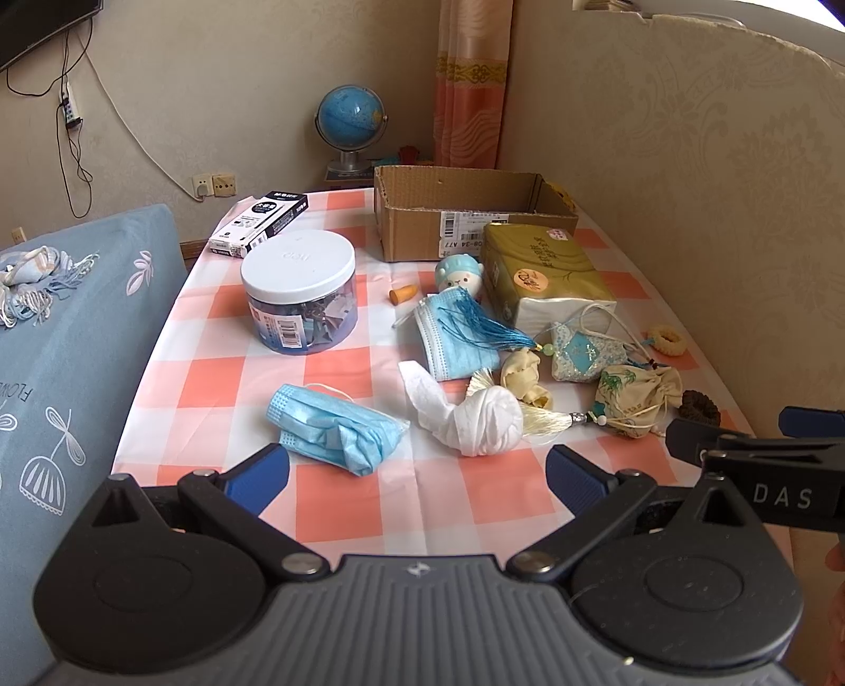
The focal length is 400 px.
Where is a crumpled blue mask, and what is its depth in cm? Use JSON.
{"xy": [338, 428], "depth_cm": 23.6}
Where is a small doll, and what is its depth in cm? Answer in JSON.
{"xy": [460, 275], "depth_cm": 35.6}
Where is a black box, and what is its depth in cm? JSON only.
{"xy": [259, 222], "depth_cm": 46.5}
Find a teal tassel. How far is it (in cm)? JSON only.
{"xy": [488, 331], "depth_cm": 31.7}
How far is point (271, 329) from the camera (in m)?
0.313
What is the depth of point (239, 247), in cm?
42.7
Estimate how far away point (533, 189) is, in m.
0.509
